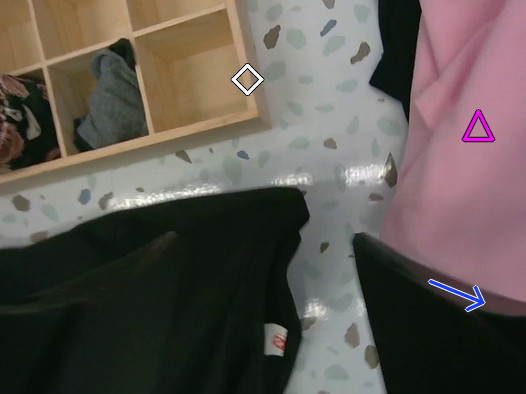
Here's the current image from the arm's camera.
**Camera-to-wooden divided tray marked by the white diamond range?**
223 millimeters

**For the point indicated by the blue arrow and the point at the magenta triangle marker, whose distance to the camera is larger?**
the point at the magenta triangle marker

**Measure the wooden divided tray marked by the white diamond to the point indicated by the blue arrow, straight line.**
193 millimeters

